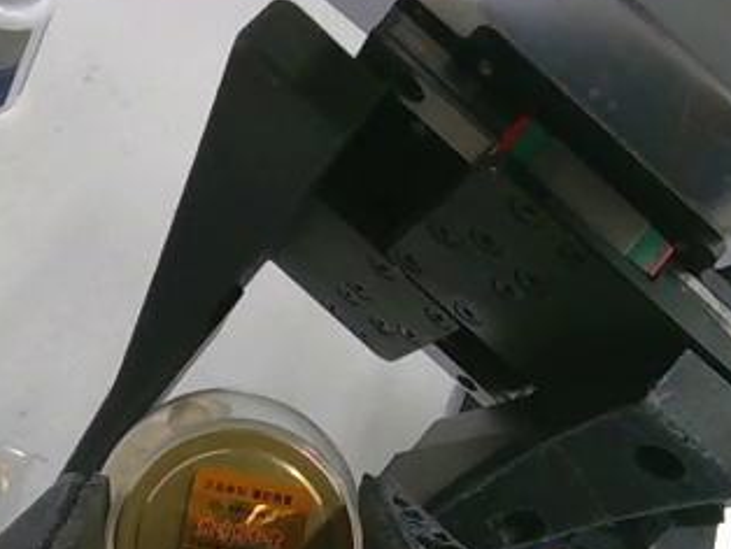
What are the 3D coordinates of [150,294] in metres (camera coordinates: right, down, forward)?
(-0.040, 0.004, 0.169)

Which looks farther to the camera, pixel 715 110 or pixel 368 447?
pixel 368 447

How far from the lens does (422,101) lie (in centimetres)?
14.9

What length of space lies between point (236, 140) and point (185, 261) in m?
0.028

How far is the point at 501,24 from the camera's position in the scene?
0.307ft

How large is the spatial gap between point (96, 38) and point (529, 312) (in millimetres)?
394

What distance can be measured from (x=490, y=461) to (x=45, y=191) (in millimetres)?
323

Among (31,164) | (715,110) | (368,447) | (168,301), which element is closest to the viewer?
(715,110)

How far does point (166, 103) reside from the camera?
497 millimetres

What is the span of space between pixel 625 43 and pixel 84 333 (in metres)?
0.352

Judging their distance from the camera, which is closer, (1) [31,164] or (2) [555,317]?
(2) [555,317]

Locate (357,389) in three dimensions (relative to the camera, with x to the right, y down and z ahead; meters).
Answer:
(-0.005, 0.060, 0.477)

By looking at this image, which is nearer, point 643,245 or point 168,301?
point 643,245

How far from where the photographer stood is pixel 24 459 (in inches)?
14.14

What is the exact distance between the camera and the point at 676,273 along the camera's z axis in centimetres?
14.8

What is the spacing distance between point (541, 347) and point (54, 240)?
0.306 meters

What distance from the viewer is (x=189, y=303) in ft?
0.544

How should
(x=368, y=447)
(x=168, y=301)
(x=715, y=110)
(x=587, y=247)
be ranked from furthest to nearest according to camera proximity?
(x=368, y=447)
(x=168, y=301)
(x=587, y=247)
(x=715, y=110)

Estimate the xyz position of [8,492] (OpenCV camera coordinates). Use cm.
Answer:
(-14.5, 8.8, 34.9)

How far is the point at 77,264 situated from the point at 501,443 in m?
0.298

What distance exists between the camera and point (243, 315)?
0.459 m

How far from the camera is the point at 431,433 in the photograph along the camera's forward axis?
8.69 inches

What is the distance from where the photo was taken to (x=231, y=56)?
0.136 metres
